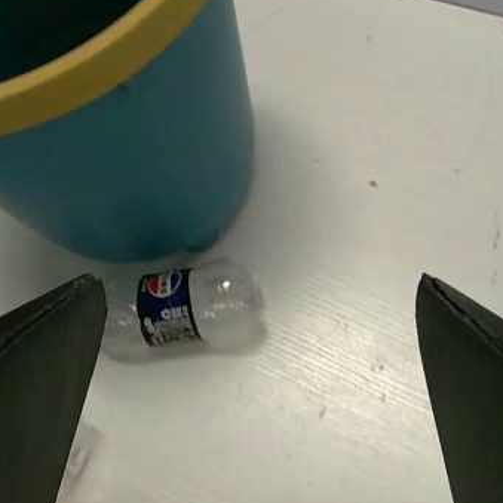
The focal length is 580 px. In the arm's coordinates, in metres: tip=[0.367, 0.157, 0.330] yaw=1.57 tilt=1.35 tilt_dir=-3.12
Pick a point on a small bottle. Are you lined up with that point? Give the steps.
Small bottle: pixel (209, 301)
Spot straight below the gripper: (321, 437)
Error right in the picture ≈ -0.076 m
Error up in the picture ≈ 0.088 m
Picture right, in the arm's axes = (cos(yaw), sin(yaw)) = (cos(1.57), sin(1.57)) = (0.001, 1.000)
Picture up, in the arm's axes = (-sin(yaw), cos(yaw)) = (-1.000, 0.001)
Move = error right · picture right + error up · picture up = -0.076 · (0.001, 1.000) + 0.088 · (-1.000, 0.001) = (-0.088, -0.076) m
Target = tip + move = (0.367, 0.157) + (-0.088, -0.076) = (0.279, 0.081) m
Length of the move = √((-0.088)² + (-0.076)²) = 0.116 m
Lined up (within 0.02 m)? 0.116 ≥ 0.02, so no
